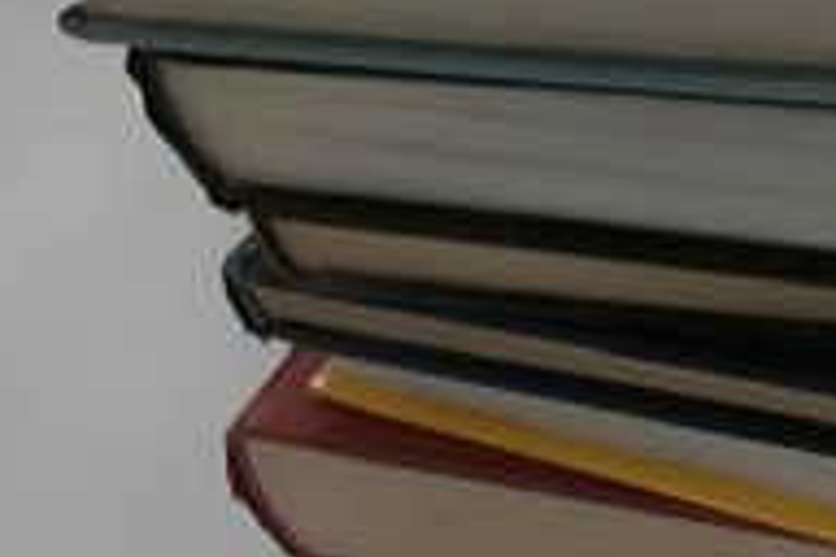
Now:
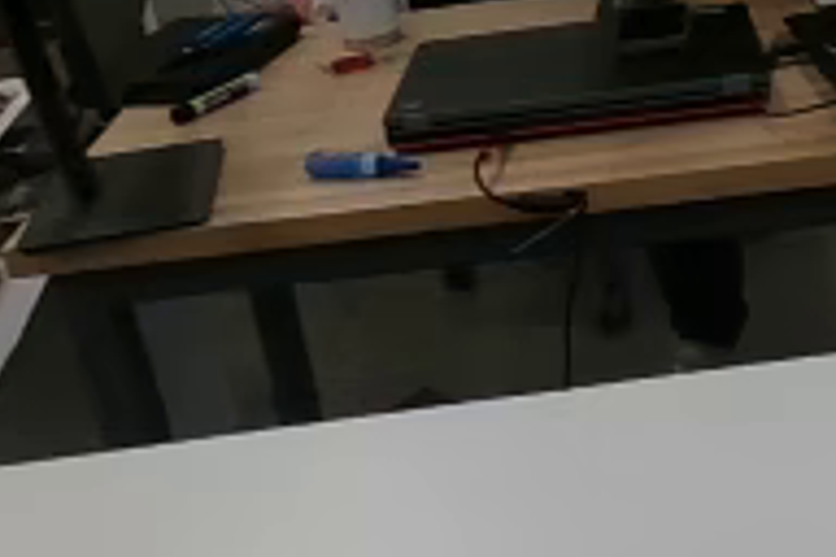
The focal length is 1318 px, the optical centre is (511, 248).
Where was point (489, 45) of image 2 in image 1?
out of view
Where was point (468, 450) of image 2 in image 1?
out of view
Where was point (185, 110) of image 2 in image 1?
out of view
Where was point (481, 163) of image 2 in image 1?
out of view
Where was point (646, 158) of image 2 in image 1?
out of view
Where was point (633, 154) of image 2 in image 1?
out of view
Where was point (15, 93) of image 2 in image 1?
out of view
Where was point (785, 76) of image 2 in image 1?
out of view
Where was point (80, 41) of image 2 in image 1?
out of view
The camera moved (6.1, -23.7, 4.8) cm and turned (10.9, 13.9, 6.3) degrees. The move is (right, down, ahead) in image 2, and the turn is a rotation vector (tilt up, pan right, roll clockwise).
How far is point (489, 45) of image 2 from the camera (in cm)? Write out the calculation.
Same point in image 1: out of view, so can't triangulate
Depth by eye ≈ 137.7 cm
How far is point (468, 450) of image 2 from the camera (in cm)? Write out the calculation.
Same point in image 1: out of view, so can't triangulate
Depth by eye ≈ 63.2 cm
